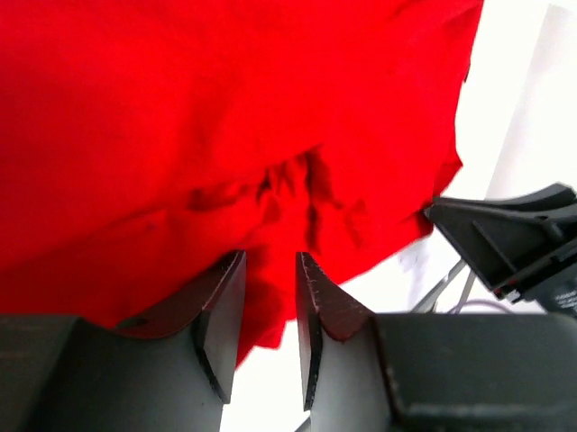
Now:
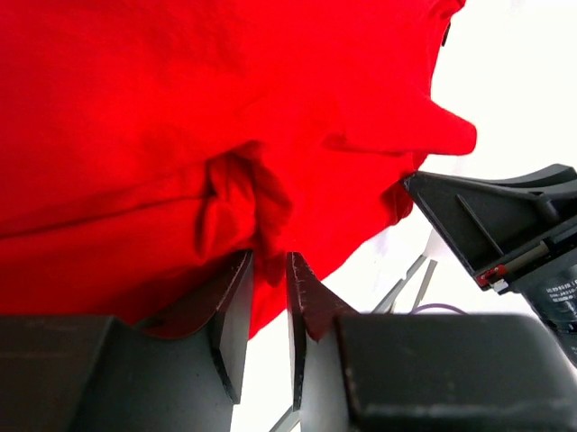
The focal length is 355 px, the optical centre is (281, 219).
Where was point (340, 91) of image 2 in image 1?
[386, 111]
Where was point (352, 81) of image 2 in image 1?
[396, 102]
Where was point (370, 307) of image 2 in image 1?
[413, 302]
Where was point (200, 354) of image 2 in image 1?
on the gripper
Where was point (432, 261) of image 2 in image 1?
hidden
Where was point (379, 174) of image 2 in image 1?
[418, 176]
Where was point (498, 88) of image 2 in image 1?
[537, 95]
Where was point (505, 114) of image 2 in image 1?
[545, 120]
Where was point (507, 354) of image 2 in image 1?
on the gripper
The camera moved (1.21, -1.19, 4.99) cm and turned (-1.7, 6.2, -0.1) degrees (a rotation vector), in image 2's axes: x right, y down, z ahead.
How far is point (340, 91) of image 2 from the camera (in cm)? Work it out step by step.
In image 1: (386, 111)
Lens distortion: small
With the camera's turn undone = (386, 111) rotated by (1.7, -6.2, 0.1) degrees = (346, 102)
Parallax in y = 102 - 91 = 11 px
Pixels from centre = 102 - 219 = -117 px
Depth = (focal length × move down - pixels from centre × move ahead) / parallax = (355 × (-1.19) - (-117) × 4.99) / 11 = (-422.45 - (-583.83)) / 11 = 161.38 / 11 = 14.7 cm
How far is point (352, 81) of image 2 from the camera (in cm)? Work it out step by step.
In image 1: (396, 102)
Lens distortion: small
With the camera's turn undone = (396, 102) rotated by (1.7, -6.2, 0.1) degrees = (356, 94)
Parallax in y = 94 - 81 = 13 px
Pixels from centre = 94 - 219 = -125 px
Depth = (focal length × move down - pixels from centre × move ahead) / parallax = (355 × (-1.19) - (-125) × 4.99) / 13 = (-422.45 - (-623.75)) / 13 = 201.3 / 13 = 15.5 cm
